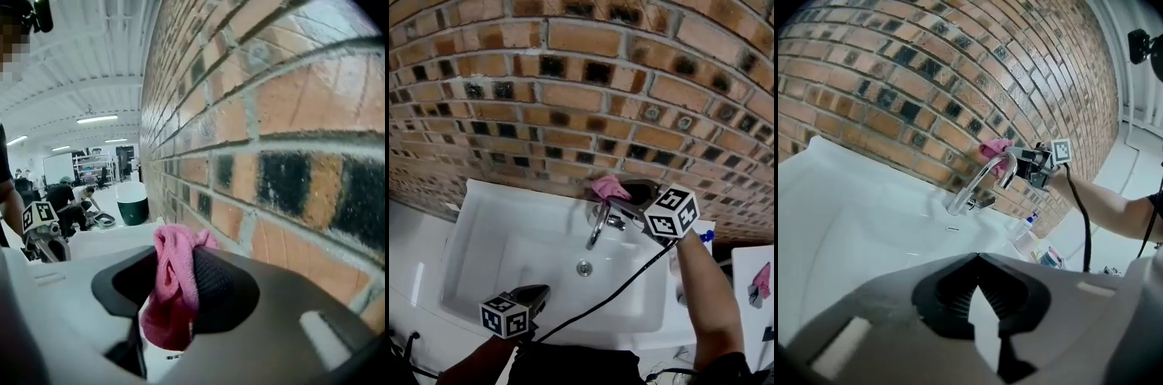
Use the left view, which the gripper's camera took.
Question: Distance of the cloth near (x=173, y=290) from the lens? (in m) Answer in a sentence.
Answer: The cloth near (x=173, y=290) appears at a camera distance of 0.081 metres.

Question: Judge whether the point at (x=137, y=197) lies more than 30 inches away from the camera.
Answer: Yes

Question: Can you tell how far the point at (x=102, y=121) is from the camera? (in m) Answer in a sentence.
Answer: Relative to the camera, the point at (x=102, y=121) sits at a depth of 2.896 metres.

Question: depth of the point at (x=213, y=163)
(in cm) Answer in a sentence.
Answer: The point at (x=213, y=163) lies at roughly 15.7 centimetres from the camera.

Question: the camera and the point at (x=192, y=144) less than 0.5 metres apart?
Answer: Yes

